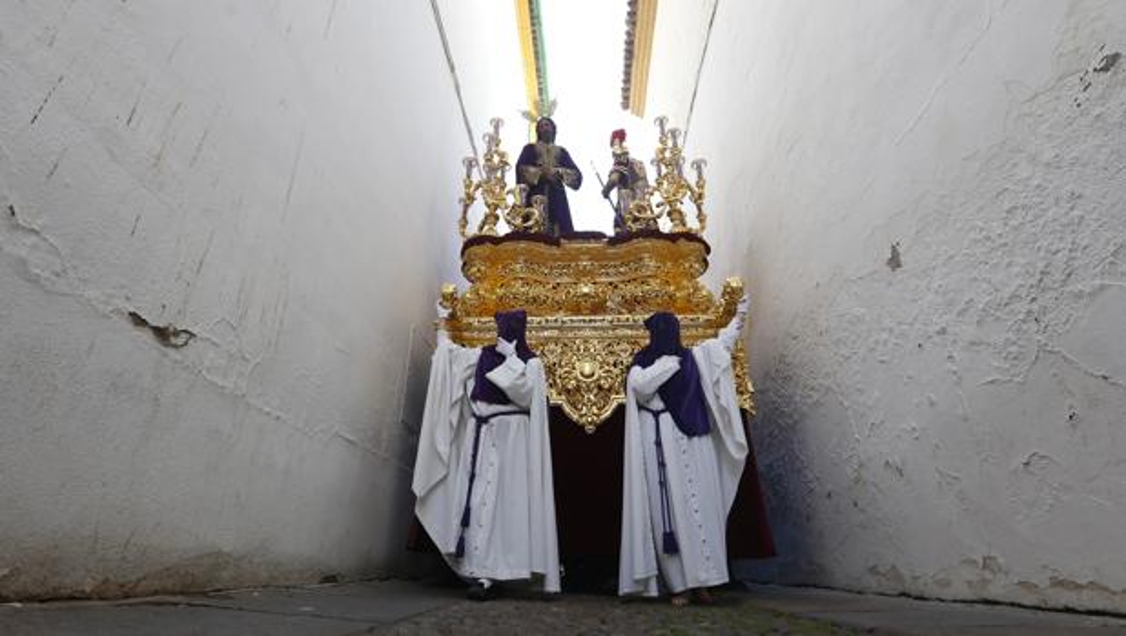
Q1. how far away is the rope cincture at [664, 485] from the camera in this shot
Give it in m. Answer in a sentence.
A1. The camera sees the rope cincture at [664, 485] at a depth of 4.36 m.

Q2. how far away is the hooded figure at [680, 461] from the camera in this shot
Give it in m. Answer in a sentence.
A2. The camera sees the hooded figure at [680, 461] at a depth of 4.45 m.

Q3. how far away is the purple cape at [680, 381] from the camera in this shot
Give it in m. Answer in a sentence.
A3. The camera sees the purple cape at [680, 381] at a depth of 4.68 m.

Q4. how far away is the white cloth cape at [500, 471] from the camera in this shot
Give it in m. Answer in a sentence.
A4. The camera sees the white cloth cape at [500, 471] at a depth of 4.53 m.

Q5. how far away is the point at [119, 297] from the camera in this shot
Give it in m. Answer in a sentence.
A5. The camera sees the point at [119, 297] at a depth of 2.74 m.

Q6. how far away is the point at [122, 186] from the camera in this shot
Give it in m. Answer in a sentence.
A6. The camera sees the point at [122, 186] at a depth of 2.75 m.

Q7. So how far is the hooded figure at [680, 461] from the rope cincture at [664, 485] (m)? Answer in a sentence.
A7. The distance of the hooded figure at [680, 461] from the rope cincture at [664, 485] is about 0.19 m.

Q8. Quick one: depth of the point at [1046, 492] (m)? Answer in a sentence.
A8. The camera sees the point at [1046, 492] at a depth of 2.85 m.

